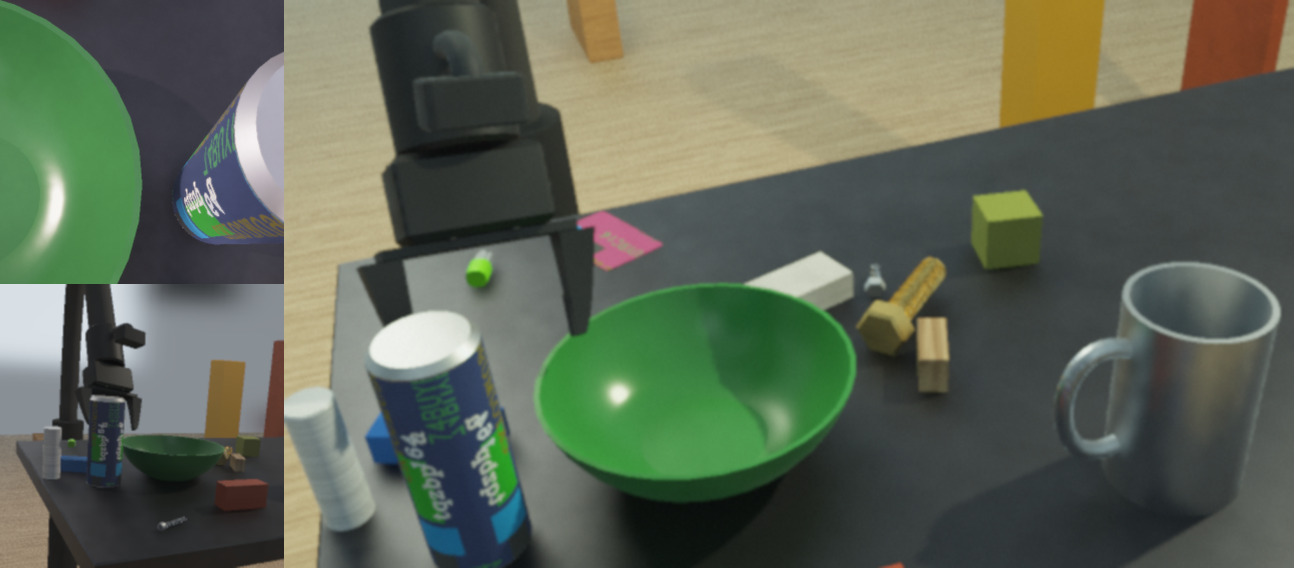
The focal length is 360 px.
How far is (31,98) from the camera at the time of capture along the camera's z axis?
21.0cm

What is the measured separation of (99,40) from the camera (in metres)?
0.239

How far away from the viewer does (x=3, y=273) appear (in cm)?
19.5

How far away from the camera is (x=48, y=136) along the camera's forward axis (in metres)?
0.212

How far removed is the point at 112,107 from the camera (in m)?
0.175

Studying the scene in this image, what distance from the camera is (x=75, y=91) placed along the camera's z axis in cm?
19.4
